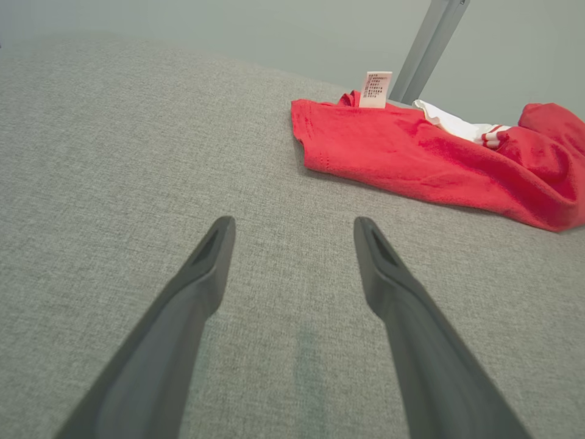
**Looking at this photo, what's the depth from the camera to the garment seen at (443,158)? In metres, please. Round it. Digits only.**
0.25

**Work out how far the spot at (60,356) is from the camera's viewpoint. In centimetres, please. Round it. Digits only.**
12

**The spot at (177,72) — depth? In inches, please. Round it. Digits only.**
11

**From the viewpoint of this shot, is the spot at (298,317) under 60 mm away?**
No.

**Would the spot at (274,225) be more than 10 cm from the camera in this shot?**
Yes.

